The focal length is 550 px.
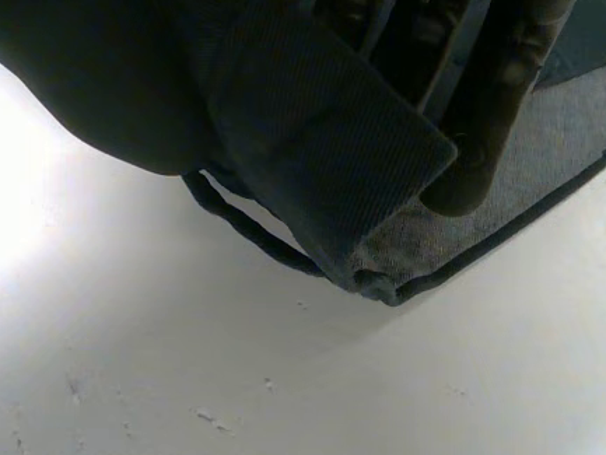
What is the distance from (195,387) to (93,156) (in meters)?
0.07

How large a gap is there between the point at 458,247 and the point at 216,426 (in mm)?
84

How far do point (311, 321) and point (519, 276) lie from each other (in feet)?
0.22

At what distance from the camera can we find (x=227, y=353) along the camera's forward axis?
135 mm

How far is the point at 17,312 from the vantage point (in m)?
0.13

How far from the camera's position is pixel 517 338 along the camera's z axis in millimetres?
160

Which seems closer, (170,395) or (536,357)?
(170,395)

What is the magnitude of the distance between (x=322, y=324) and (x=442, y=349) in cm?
3.5

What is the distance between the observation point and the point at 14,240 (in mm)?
131

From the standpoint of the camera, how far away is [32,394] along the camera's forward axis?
0.12 meters

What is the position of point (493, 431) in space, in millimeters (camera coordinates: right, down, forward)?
(50, 53, 148)

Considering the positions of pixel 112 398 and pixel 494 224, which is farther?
pixel 494 224

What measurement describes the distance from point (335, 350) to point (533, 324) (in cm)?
6.2

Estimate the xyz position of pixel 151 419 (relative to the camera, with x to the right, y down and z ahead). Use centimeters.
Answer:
(-3.4, 4.3, 12.6)

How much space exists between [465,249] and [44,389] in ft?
0.39

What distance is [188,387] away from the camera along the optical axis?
5.12 inches

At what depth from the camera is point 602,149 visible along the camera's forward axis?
0.20 m

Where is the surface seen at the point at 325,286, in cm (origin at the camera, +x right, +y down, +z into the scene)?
(0.6, 1.5, 14.8)

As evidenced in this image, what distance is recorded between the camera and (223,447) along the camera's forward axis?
128mm

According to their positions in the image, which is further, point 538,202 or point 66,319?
point 538,202

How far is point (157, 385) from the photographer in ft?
0.42
